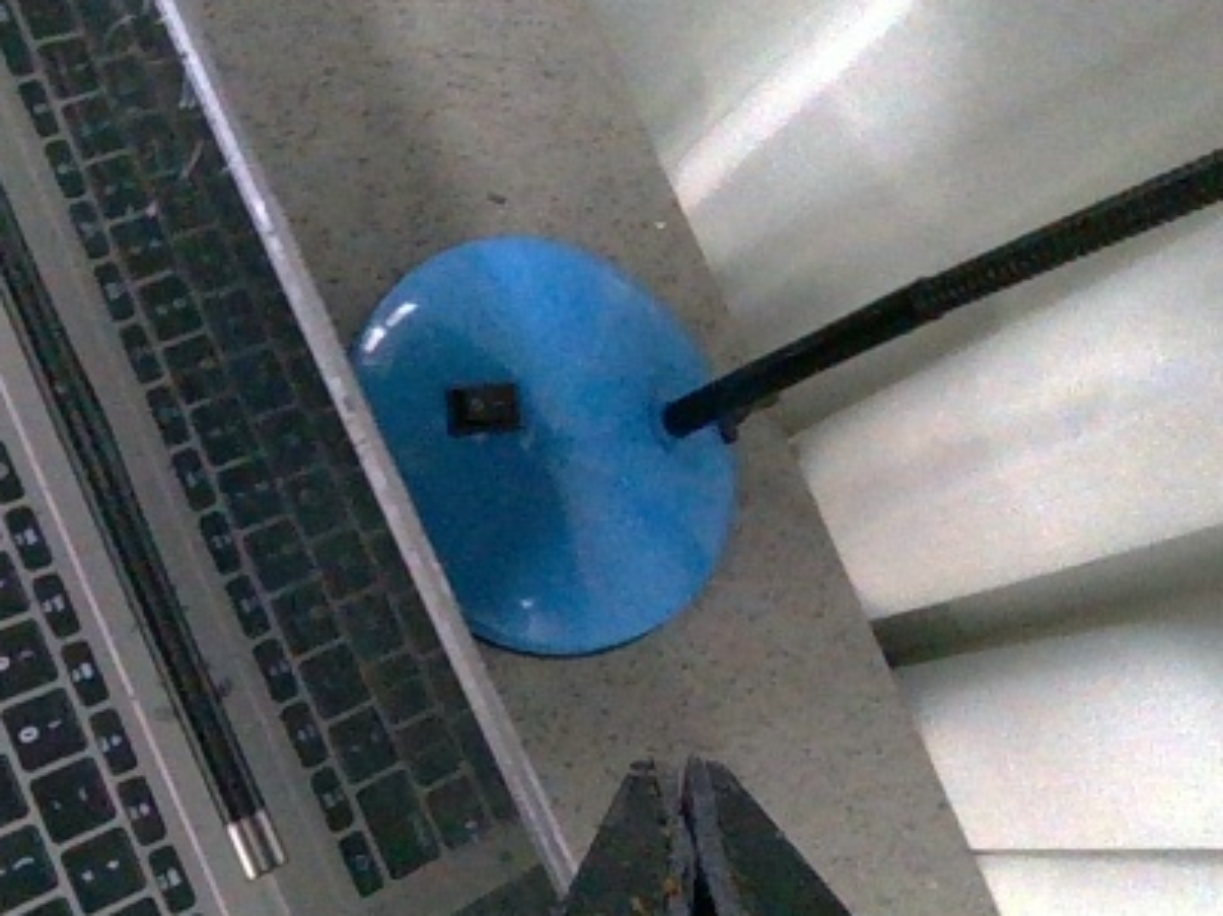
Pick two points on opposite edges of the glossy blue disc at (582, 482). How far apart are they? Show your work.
True size ≈ 13.9 cm
Edges: (475, 242), (649, 630)
Apparent size = √((649 − 475)² + (630 − 242)²) = 425 px
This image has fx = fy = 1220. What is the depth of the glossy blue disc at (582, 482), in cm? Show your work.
Distance from the camera = focal length × true size / apparent size = 1220 × 13.9 / 425 = 39.9 cm
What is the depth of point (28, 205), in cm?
33.9
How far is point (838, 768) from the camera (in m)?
0.42
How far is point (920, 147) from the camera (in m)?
0.38
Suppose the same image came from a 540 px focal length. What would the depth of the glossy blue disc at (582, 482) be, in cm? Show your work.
Distance from the camera = focal length × true size / apparent size = 540 × 13.9 / 425 = 17.7 cm
